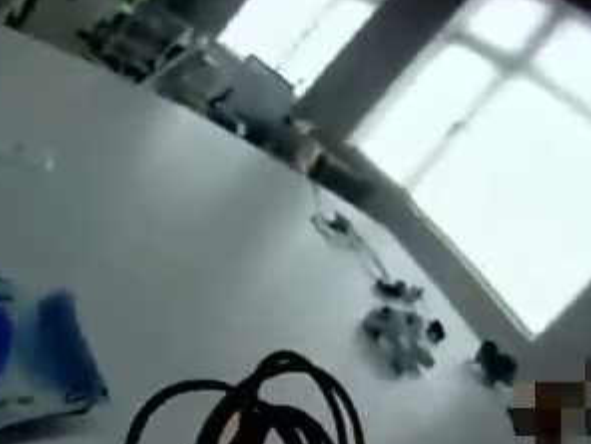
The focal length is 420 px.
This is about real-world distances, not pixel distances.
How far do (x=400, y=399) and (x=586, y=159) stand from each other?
199.6cm

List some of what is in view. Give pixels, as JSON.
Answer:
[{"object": "cable", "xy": [404, 329]}]

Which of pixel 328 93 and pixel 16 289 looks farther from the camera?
pixel 328 93

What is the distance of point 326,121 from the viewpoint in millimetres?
2971

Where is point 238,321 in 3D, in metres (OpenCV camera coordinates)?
(-0.059, 0.104, 0.434)

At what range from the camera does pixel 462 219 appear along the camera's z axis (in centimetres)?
226.1

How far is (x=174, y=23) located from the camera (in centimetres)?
291.9

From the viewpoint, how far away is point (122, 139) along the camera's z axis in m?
0.622

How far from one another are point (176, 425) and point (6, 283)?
6.21 inches

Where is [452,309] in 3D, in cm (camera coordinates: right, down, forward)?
(62.0, 31.9, 155.5)

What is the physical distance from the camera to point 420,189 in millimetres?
2467

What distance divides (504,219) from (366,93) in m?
1.283

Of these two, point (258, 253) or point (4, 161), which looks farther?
point (258, 253)

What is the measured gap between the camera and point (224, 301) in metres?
0.449

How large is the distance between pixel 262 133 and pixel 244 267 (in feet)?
6.375

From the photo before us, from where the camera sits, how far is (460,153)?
7.741 ft

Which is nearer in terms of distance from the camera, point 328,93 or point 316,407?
point 316,407

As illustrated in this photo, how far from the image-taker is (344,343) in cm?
58.5
